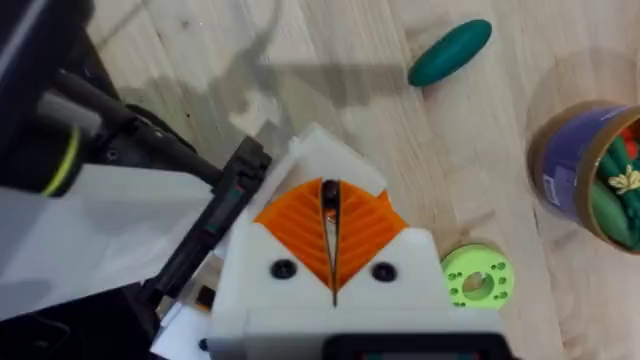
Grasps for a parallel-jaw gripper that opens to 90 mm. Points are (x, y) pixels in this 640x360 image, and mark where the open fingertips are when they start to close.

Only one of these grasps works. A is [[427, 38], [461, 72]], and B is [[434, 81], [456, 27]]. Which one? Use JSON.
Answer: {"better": "A", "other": "too_narrow"}

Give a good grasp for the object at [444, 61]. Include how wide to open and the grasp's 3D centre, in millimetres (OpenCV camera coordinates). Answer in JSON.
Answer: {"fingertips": [[428, 32], [461, 75]], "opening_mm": 56, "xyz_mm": [121, -121, 368]}

